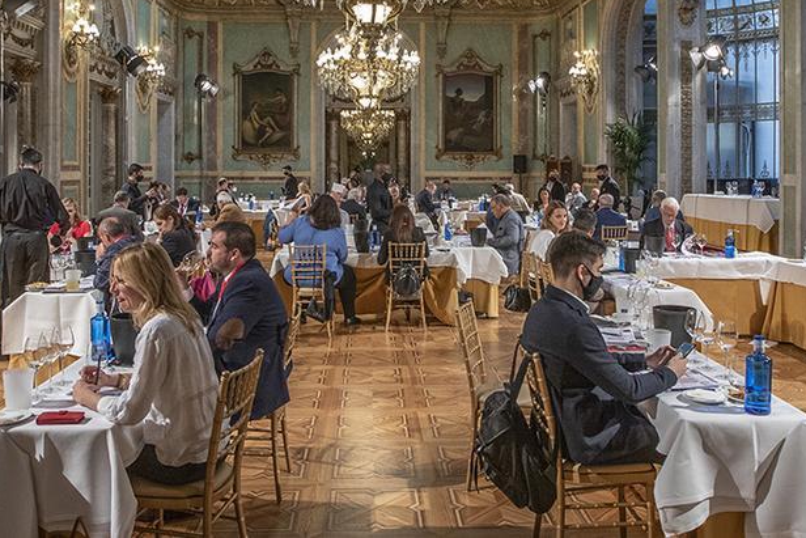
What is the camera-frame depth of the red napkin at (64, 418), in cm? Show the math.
Opposite edges: (35, 418), (87, 417)
Actual span parallel to the image plane ~ 17.8 cm
Apparent span = sqrt((87 - 35)**2 + (418 - 417)**2) = 52 px
Focal length ~ 910 px
Distance from the camera = focal length * actual span / apparent span = 910 * 17.8 / 52 = 311.5 cm
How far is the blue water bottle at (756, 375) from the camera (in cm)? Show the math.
Opposite edges: (757, 334), (757, 415)
Actual span parallel to the image plane ~ 28.8 cm
Apparent span = 415 - 334 = 81 px
Distance from the camera = focal length * actual span / apparent span = 910 * 28.8 / 81 = 323.6 cm
